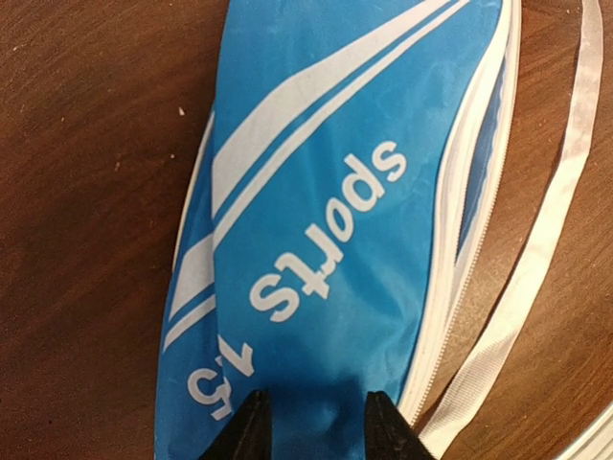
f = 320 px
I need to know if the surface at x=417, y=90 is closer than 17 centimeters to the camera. yes
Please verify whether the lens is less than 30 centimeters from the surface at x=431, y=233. yes
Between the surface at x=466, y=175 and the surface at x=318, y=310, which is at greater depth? the surface at x=466, y=175
